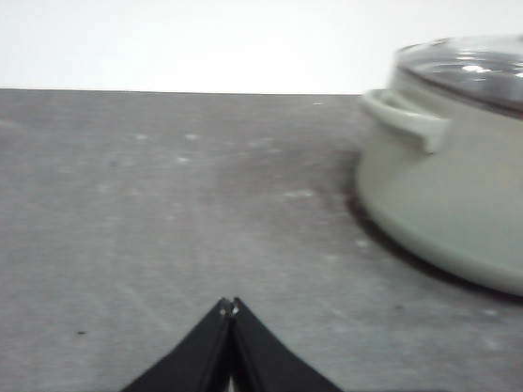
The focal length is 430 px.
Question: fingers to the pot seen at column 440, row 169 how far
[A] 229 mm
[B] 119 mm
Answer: A

